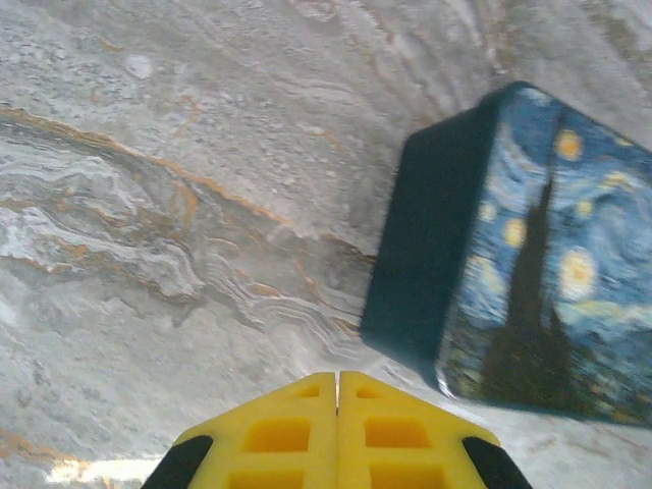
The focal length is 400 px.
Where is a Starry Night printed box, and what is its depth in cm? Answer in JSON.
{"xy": [510, 287], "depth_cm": 15.7}
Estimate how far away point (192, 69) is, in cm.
18.3
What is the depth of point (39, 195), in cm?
16.1
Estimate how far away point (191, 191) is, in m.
0.183
